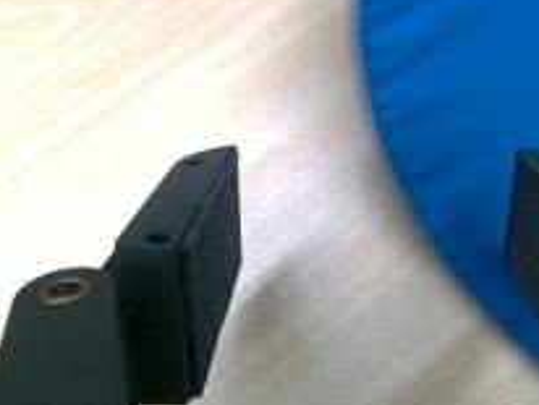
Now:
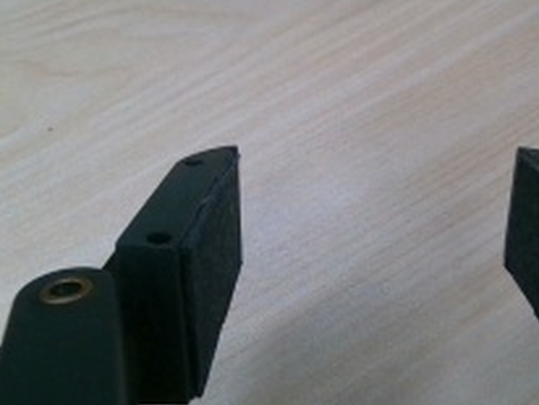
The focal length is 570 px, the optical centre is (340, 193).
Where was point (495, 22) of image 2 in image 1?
out of view
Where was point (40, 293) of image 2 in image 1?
on the gripper
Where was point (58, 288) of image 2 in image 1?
on the gripper
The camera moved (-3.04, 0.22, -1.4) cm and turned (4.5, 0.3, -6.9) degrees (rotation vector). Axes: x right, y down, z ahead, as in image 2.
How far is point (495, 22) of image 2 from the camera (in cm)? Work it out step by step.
Same point in image 1: out of view, so can't triangulate
Depth by eye ≈ 17.8 cm
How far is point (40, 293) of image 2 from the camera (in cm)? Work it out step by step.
Same point in image 1: it moves with the camera, so can't triangulate
Depth by eye ≈ 7.0 cm
